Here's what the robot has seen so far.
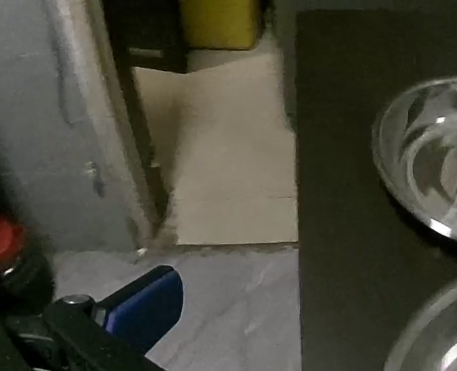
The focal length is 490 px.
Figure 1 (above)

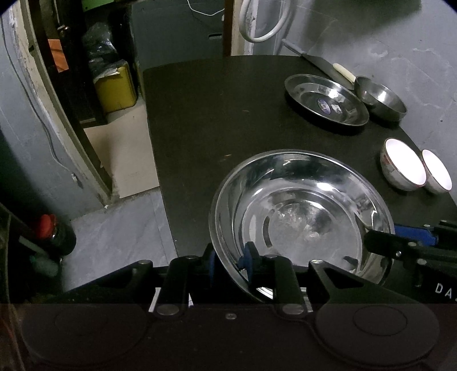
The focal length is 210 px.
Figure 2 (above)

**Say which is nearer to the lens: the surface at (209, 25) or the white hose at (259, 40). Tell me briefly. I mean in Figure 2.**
Should be the white hose at (259, 40).

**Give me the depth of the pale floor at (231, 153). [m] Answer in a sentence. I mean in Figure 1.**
It's about 1.46m away.

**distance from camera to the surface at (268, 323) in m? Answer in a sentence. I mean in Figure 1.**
I'd say 1.08m.

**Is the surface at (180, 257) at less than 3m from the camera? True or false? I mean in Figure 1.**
true

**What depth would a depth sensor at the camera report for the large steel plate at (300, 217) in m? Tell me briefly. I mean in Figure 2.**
Roughly 0.21m.

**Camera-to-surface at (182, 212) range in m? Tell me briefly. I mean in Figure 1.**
1.33m or so.

